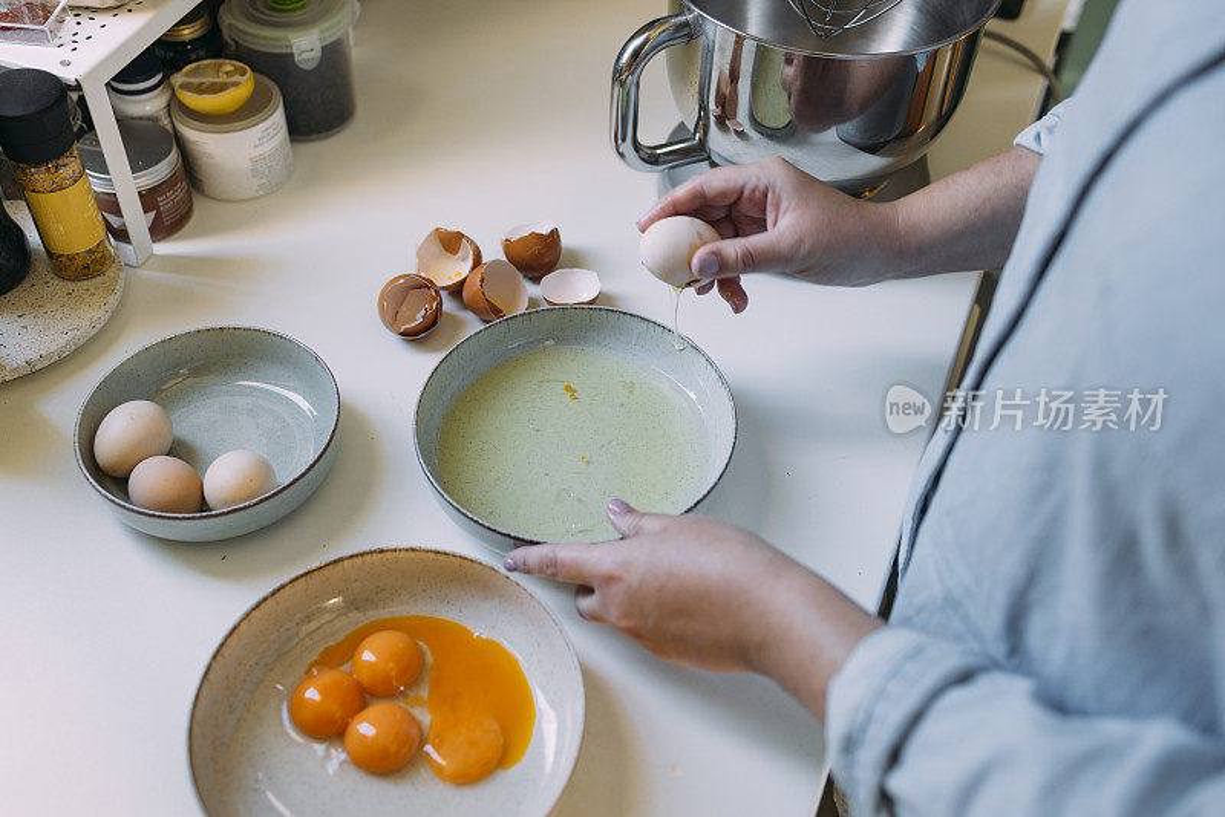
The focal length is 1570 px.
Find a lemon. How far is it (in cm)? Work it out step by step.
Position in the image: (213, 86)
Endpoints: (173, 87), (254, 84)
Apparent size = sqrt((254 - 173)**2 + (87 - 84)**2) = 81 px
Physical size ~ 5.8 cm
Distance = focal length * physical size / apparent size = 1570 * 5.8 / 81 = 112.4 cm
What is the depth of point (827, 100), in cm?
104.6
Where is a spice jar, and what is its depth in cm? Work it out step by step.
Position in the image: (238, 146)
Endpoints: (186, 156), (288, 133)
Apparent size = sqrt((288 - 186)**2 + (156 - 133)**2) = 105 px
Physical size ~ 7.7 cm
Distance = focal length * physical size / apparent size = 1570 * 7.7 / 105 = 115.1 cm
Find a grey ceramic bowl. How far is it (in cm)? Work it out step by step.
Position in the image: (573, 334)
Endpoints: (417, 404), (717, 367)
Apparent size = sqrt((717 - 417)**2 + (404 - 367)**2) = 302 px
Physical size ~ 20.2 cm
Distance = focal length * physical size / apparent size = 1570 * 20.2 / 302 = 105.0 cm
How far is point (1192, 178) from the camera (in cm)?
69.2
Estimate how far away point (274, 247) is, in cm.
113.9
